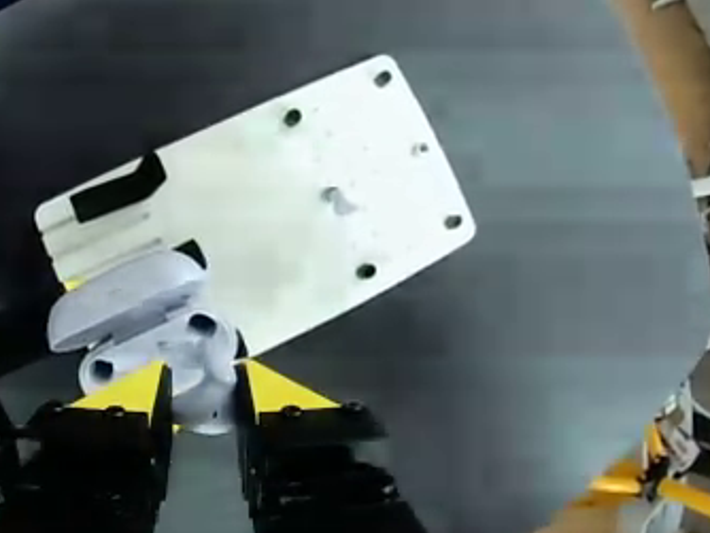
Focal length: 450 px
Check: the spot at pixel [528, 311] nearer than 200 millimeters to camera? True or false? False
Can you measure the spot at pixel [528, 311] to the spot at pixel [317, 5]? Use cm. 31 centimeters
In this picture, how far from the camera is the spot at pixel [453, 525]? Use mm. 370 millimeters
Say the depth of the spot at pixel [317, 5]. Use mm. 320 millimeters
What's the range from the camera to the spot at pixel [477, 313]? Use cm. 36 centimeters
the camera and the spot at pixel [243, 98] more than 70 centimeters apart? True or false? False
